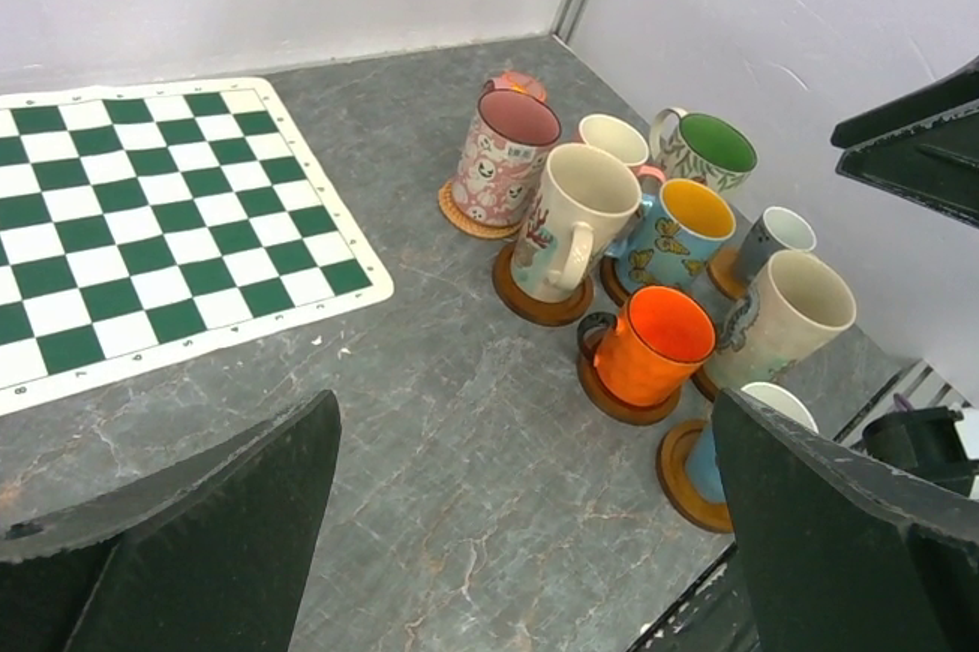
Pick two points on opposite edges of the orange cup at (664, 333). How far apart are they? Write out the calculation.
Physical span ≈ 11.4 cm
Edges: (598, 375), (702, 310)
Span in the image = √((702 - 598)² + (375 - 310)²) = 123 px
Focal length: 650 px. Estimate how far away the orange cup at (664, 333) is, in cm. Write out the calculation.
Depth = focal length × physical span / span in the image = 650 × 11.4 / 123 = 60.2 cm
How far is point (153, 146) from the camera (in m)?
0.622
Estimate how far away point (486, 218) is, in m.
0.683
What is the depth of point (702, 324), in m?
0.596
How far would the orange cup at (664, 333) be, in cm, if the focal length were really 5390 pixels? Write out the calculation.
Depth = focal length × physical span / span in the image = 5390 × 11.4 / 123 = 499.6 cm
